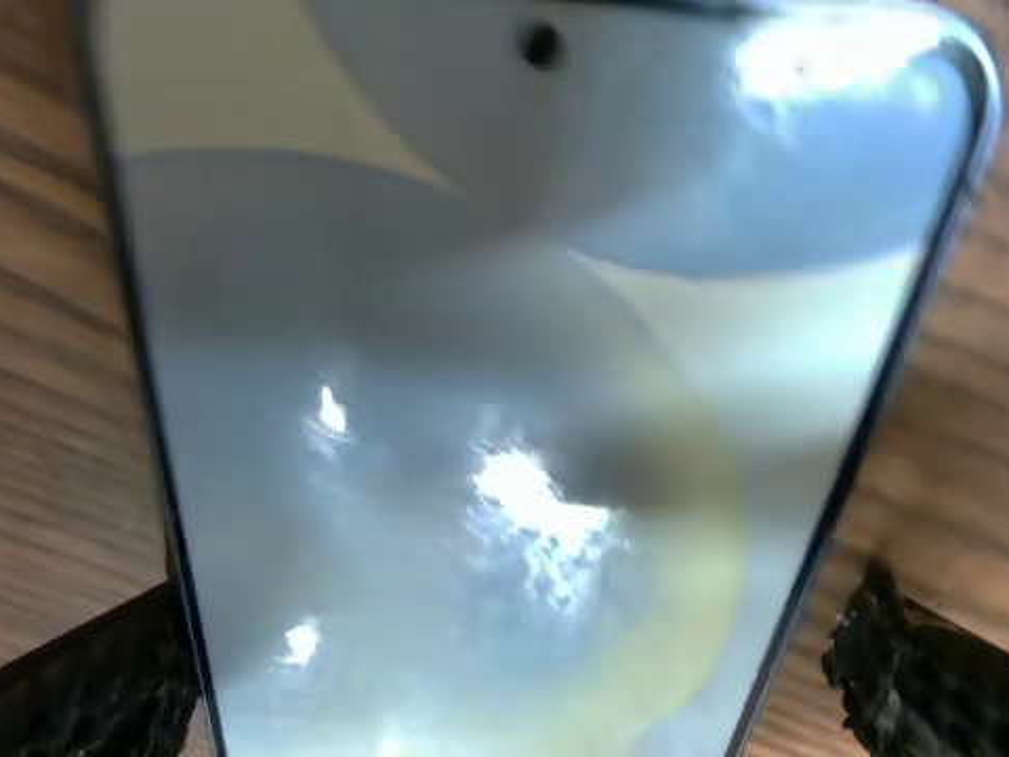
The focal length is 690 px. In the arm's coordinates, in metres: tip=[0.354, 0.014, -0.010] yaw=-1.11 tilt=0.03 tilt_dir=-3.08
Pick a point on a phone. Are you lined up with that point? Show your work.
Phone: at (530, 234)
Going straight down, the gripper lands at: (528, 621)
Offset right in the picture: about -0.001 m
Offset up in the picture: about 0.055 m
Picture right, in the arm's axes = (cos(yaw), sin(yaw)) = (cos(-1.11), sin(-1.11)) = (0.445, -0.896)
Picture up, in the arm's axes = (-sin(yaw), cos(yaw)) = (0.896, 0.445)
Move = offset right * picture right + offset up * picture up = -0.001 * (0.445, -0.896) + 0.055 * (0.896, 0.445) = (0.049, 0.025) m
Goal = tip + move = (0.354, 0.014) + (0.049, 0.025) = (0.403, 0.039) m
Length of the move = sqrt(0.049^2 + 0.025^2) = 0.055 m
Lined up (within 0.02 m)? 0.055 >= 0.02, so no
